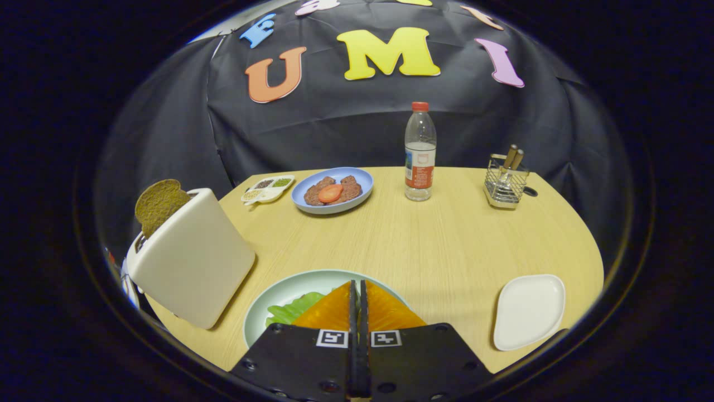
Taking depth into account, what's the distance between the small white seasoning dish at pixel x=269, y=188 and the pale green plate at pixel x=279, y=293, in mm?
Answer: Estimated: 421 mm.
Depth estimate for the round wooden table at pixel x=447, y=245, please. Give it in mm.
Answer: It's roughly 264 mm from the lens.
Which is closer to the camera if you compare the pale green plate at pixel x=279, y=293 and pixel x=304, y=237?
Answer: Should be the pale green plate at pixel x=279, y=293.
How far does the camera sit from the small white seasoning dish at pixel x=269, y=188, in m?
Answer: 0.52 m.
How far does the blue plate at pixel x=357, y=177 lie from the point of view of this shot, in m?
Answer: I'd say 0.50 m.
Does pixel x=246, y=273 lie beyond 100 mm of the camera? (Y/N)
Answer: Y
